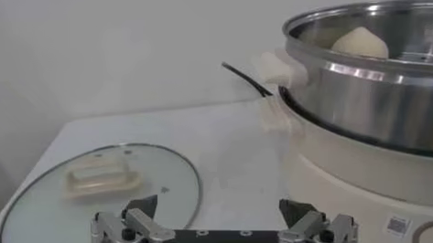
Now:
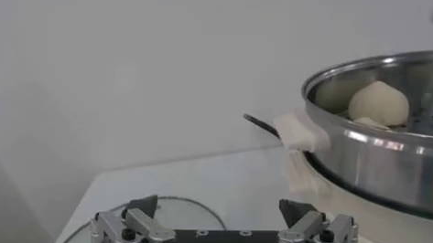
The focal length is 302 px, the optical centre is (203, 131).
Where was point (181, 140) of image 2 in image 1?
[156, 89]
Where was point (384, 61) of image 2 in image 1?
[368, 9]
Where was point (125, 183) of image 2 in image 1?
[96, 131]
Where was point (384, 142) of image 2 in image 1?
[365, 72]
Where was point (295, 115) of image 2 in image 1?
[274, 53]
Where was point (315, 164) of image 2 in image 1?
[291, 104]
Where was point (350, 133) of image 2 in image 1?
[329, 66]
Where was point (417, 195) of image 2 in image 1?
[392, 128]
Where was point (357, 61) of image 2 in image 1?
[342, 7]
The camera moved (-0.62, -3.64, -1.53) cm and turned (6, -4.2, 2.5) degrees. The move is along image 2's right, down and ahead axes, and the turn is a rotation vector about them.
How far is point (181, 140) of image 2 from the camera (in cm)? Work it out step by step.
Match in image 1: (156, 89)
Lens distortion: small
Without the rotation = (156, 89) rotated by (-6, 4.2, -2.5) degrees = (178, 123)
Shift in y = 123 - 140 = -17 px
Pixels from centre = 123 - 131 = -8 px
Depth = (focal length · move down - pixels from centre · move ahead) / shift = (302 · (-3.64) - (-8) · (-1.53)) / (-17) = (-1099.28 - 12.24) / (-17) = -1111.52 / (-17) = 65.4 cm
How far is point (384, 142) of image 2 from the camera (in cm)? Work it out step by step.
Match in image 1: (365, 72)
Lens distortion: small
Without the rotation = (365, 72) rotated by (-6, 4.2, -2.5) degrees = (390, 95)
Shift in y = 95 - 142 = -47 px
Pixels from centre = 95 - 131 = -36 px
Depth = (focal length · move down - pixels from centre · move ahead) / shift = (302 · (-3.64) - (-36) · (-1.53)) / (-47) = (-1099.28 - 55.08) / (-47) = -1154.36 / (-47) = 24.6 cm
